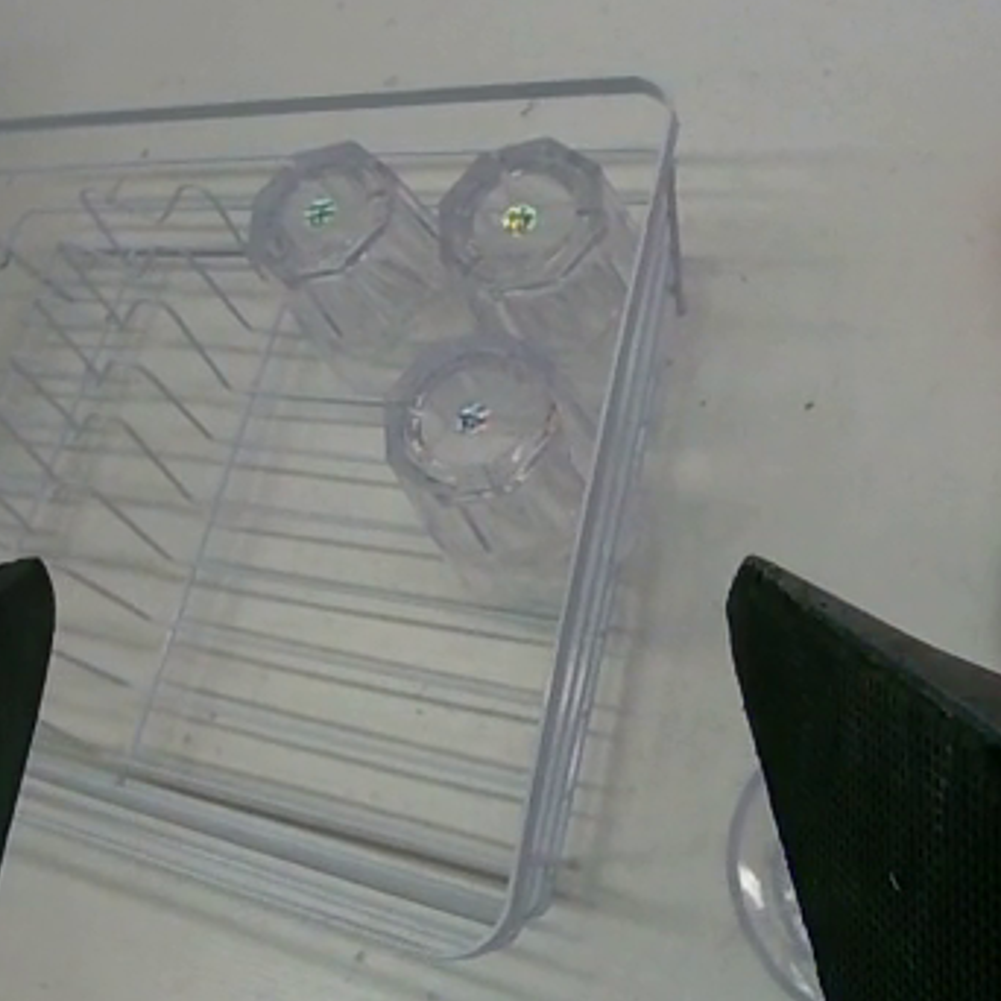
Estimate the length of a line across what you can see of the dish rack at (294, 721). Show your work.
Real size ≈ 40.1 cm
Edges: (93, 844), (340, 96)
Size in pixels = √((340 - 93)² + (844 - 96)²) = 788 px
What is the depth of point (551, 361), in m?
0.391
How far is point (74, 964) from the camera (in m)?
0.487
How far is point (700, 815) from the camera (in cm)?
41.1
